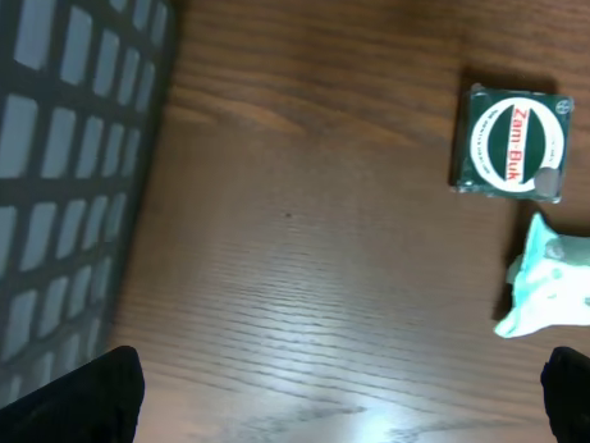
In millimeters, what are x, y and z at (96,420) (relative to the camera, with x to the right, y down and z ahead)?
(-40, 40, 88)

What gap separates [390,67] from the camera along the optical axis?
0.262m

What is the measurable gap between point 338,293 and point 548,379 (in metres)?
0.195

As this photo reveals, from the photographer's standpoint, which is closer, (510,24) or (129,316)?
(510,24)

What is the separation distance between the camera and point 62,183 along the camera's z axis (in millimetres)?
180

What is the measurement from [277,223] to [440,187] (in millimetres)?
111

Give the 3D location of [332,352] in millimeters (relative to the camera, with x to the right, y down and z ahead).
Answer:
(26, 90, 282)

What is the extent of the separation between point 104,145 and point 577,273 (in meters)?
0.262

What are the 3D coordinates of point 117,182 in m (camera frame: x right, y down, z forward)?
(-0.097, -0.021, 0.239)

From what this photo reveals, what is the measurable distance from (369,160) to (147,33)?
14.5 centimetres

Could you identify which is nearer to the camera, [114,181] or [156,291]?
[114,181]

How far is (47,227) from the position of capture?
17.7 centimetres

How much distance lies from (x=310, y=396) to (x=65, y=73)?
23.5cm

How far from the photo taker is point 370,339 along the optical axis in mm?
278

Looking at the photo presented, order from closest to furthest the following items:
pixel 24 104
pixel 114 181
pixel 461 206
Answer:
pixel 24 104 → pixel 114 181 → pixel 461 206

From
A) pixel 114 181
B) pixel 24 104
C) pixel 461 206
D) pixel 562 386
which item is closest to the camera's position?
pixel 562 386

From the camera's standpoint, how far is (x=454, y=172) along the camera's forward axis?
0.247m

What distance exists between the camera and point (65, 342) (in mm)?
219

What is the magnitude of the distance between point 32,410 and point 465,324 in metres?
0.256

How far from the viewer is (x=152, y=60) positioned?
0.246 m

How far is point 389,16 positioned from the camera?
0.853 ft

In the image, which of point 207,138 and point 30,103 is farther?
point 207,138

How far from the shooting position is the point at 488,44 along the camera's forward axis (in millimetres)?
254
